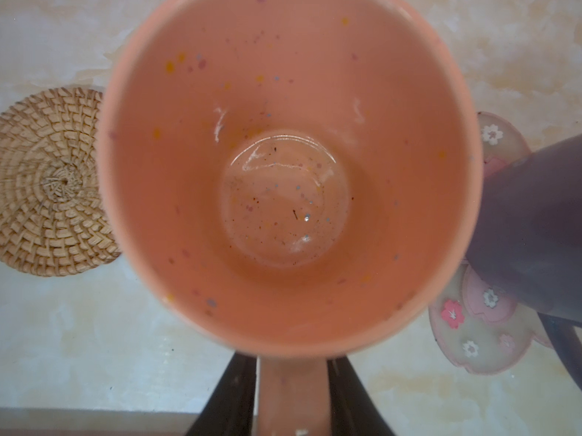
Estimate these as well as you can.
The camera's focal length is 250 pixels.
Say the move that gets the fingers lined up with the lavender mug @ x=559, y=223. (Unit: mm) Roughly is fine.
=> Right by 108 mm, then up by 38 mm.
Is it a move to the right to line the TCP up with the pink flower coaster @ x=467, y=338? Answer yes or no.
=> Yes.
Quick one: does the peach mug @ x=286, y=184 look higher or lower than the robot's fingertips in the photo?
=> Higher.
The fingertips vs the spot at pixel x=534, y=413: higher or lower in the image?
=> Higher.
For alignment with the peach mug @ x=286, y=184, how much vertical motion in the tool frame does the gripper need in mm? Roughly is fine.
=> Up by 39 mm.
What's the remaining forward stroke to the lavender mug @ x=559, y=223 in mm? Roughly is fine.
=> 24 mm.
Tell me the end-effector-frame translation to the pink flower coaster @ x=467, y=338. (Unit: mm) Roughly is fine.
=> Right by 113 mm, then down by 51 mm, then forward by 43 mm.
